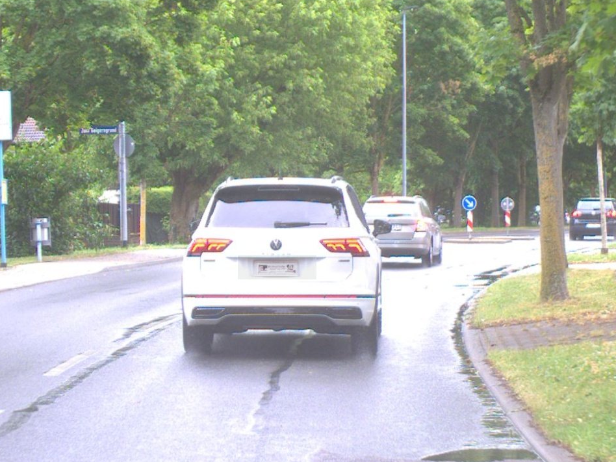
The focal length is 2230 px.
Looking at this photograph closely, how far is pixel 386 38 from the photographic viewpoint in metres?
77.5

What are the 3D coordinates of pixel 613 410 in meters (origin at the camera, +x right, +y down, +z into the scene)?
(2.03, 1.19, 14.88)

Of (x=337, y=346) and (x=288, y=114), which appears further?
(x=288, y=114)

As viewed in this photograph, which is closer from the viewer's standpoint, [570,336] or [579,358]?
[579,358]

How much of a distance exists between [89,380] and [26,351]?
3.27m

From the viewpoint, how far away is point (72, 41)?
45.4m

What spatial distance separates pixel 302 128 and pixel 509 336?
54.2m

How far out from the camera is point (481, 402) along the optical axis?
54.7 ft

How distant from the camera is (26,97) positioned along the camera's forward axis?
41.6 m

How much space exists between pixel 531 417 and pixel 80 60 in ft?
106

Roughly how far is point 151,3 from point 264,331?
26271 mm

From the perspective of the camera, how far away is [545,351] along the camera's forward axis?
21163mm

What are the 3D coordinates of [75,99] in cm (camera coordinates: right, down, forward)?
(-535, -300, 5122)

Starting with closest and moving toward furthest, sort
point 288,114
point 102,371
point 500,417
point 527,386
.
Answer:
point 500,417, point 527,386, point 102,371, point 288,114

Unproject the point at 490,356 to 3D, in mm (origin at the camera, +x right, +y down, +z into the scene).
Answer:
(1735, 1183, 21165)

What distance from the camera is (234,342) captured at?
2025 cm

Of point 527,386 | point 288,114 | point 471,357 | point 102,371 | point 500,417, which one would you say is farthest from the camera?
point 288,114

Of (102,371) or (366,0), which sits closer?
(102,371)

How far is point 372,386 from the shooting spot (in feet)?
59.5

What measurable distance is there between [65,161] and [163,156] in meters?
16.5

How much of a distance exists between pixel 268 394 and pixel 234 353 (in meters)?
2.17

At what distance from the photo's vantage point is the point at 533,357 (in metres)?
19.8

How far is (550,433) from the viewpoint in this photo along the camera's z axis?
14.4m
